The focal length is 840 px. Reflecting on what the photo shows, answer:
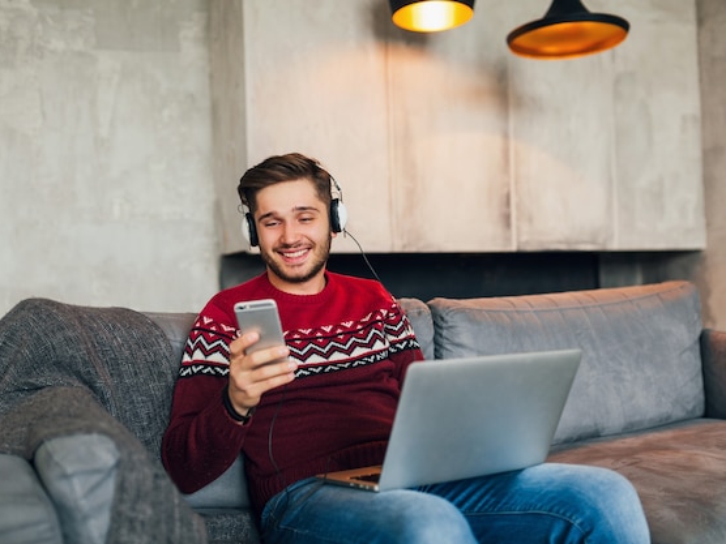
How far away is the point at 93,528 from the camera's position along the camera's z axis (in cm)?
112

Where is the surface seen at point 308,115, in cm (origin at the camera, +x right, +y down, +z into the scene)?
(-20, -59, 314)

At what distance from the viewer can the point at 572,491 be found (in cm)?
149

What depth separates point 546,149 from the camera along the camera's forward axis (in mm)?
3613

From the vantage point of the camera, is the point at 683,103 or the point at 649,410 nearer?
the point at 649,410

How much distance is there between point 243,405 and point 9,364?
50cm

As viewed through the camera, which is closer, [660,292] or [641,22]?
[660,292]

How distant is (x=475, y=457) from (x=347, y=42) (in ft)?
7.03

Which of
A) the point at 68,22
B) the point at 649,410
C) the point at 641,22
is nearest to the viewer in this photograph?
the point at 649,410

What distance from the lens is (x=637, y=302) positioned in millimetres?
2685

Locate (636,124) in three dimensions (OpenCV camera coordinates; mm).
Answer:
(1242, -670, 3816)

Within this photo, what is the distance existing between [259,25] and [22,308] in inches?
65.8

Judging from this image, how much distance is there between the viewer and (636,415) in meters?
2.51

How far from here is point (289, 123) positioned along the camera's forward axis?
3099 millimetres

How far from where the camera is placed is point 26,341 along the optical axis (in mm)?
1664

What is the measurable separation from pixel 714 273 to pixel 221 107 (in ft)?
7.79

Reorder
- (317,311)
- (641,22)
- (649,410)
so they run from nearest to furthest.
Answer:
(317,311) → (649,410) → (641,22)

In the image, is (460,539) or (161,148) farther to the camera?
(161,148)

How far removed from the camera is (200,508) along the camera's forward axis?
1.81 metres

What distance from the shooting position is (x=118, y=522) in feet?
3.67

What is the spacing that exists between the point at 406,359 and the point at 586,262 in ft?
8.24

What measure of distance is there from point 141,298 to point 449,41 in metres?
1.60

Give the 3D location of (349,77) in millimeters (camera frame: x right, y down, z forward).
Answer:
(-53, -745, 3217)
